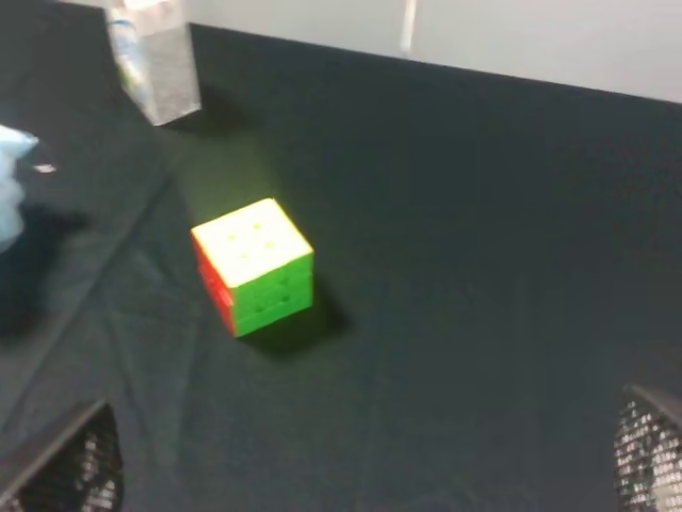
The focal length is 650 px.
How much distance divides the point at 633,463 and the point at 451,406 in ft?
1.028

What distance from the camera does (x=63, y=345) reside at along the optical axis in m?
0.421

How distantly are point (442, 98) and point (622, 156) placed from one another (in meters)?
0.168

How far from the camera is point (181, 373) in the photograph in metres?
0.412

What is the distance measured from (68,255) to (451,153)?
12.56 inches

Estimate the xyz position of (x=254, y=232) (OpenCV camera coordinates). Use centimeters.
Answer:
(-5.7, -1.6, 41.5)

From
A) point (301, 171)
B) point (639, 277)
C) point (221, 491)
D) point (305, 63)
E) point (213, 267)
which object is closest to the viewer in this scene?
point (221, 491)

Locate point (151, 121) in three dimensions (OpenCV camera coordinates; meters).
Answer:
(-0.166, -0.118, 0.567)

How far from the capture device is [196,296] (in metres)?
0.451

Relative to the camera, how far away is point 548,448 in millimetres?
394

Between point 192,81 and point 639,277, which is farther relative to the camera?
point 192,81

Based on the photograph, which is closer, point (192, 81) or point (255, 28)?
point (192, 81)

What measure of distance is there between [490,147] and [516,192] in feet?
0.188

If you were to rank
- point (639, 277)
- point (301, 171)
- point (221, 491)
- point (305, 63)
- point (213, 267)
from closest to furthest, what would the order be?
point (221, 491)
point (213, 267)
point (639, 277)
point (301, 171)
point (305, 63)

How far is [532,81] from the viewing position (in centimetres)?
64.2

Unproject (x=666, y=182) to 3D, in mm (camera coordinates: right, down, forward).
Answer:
(273, -63, 555)

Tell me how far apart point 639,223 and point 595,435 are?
7.85 inches

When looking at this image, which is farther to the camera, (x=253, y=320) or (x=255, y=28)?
(x=255, y=28)

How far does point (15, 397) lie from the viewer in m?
0.397

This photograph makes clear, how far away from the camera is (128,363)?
415 mm

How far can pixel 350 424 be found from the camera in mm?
397

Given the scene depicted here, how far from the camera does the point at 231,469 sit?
376 mm

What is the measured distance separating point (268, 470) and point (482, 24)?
0.455 metres
